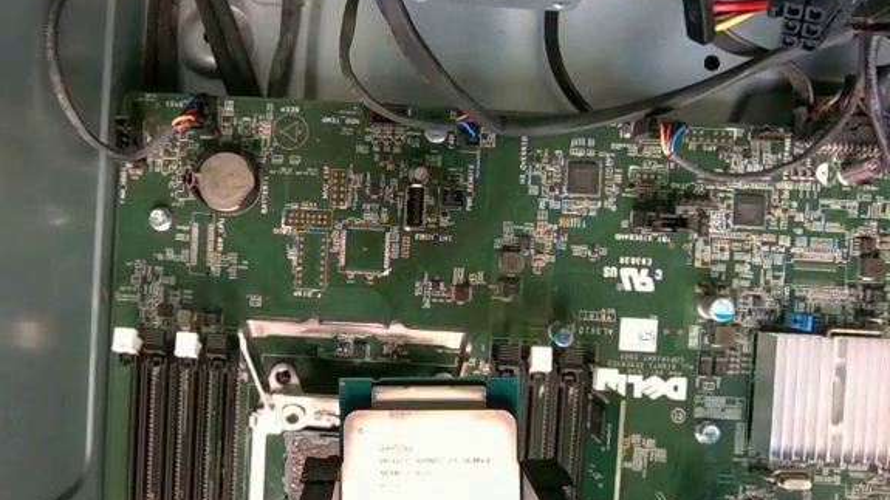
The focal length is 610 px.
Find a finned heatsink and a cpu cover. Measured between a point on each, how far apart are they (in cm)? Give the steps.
Finned heatsink: at (828, 398), depth ≈ 20.0 cm
Cpu cover: at (350, 335), depth ≈ 21.3 cm
Difference in the image plane ≈ 16.0 cm
Depth difference = 21.3 - 20.0 = 1.3 cm
Distance = √(difference in the image plane² + depth difference²) = √(16.0² + 1.3²) = 16.1 cm
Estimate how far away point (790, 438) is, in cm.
20.0
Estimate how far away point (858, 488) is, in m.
0.212
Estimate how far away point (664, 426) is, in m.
0.212
